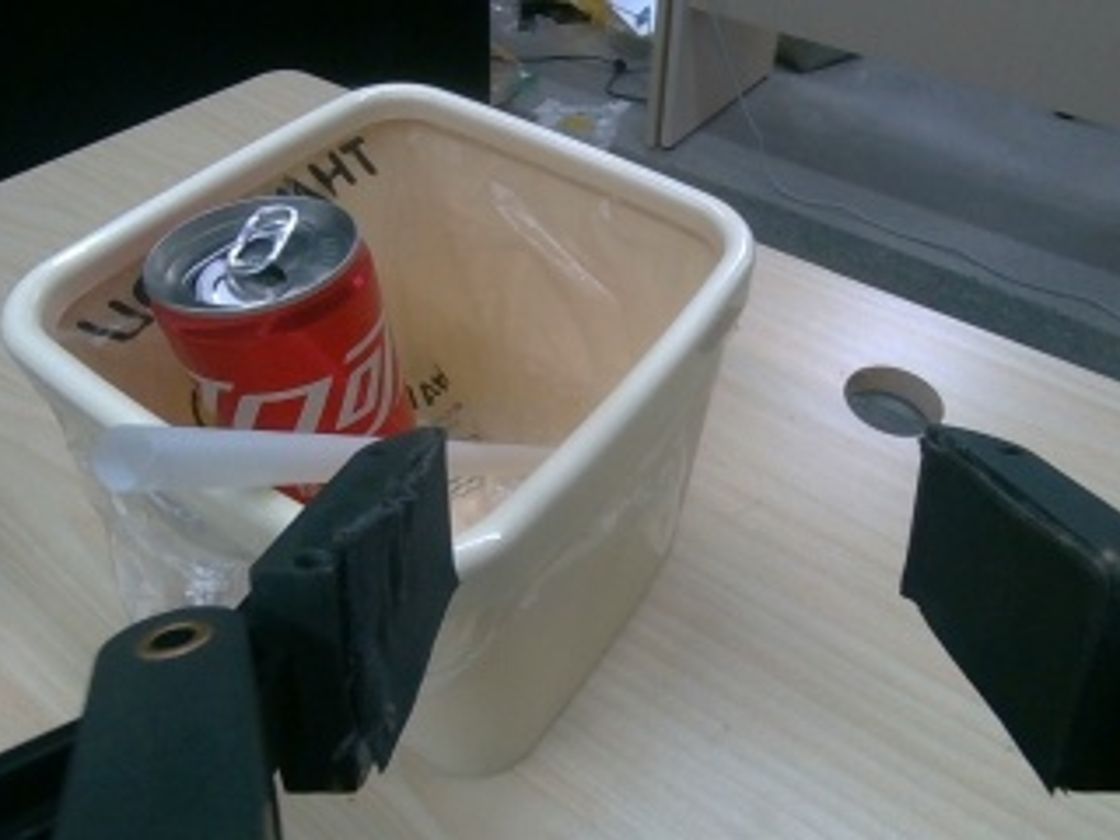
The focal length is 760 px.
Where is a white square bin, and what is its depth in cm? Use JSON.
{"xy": [565, 267], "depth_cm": 28.2}
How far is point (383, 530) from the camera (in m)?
0.076
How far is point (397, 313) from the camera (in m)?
0.325
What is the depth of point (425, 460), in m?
0.091
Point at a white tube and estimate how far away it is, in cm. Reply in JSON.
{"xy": [145, 456], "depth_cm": 12.5}
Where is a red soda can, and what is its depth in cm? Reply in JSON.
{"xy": [260, 274], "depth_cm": 19.3}
